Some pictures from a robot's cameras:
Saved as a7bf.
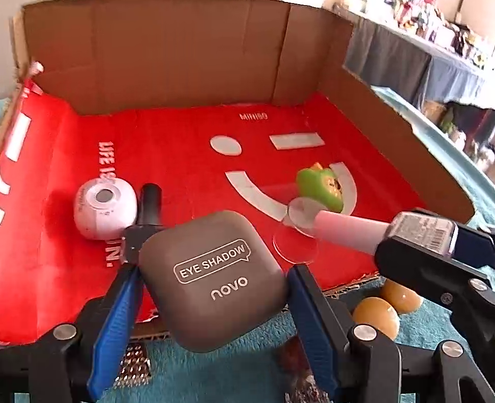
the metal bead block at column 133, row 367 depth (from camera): 15.0 cm
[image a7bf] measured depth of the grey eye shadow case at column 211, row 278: 10.6 cm
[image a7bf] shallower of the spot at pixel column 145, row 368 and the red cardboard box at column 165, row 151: the spot at pixel column 145, row 368
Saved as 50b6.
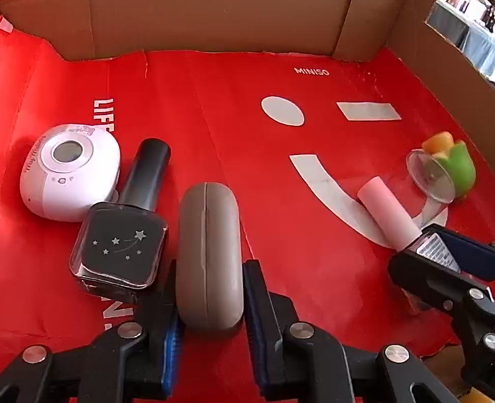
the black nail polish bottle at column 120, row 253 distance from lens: 10.7 cm
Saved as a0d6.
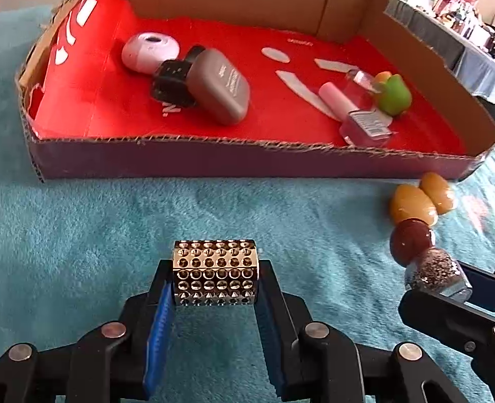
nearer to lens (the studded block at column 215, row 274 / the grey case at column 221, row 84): the studded block
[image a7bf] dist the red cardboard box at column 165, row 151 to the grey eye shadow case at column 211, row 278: 21.0 cm
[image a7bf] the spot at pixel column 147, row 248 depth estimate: 11.1 cm
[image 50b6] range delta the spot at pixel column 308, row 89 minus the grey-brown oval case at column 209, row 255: 14.9 cm
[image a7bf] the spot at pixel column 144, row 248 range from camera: 11.2 cm
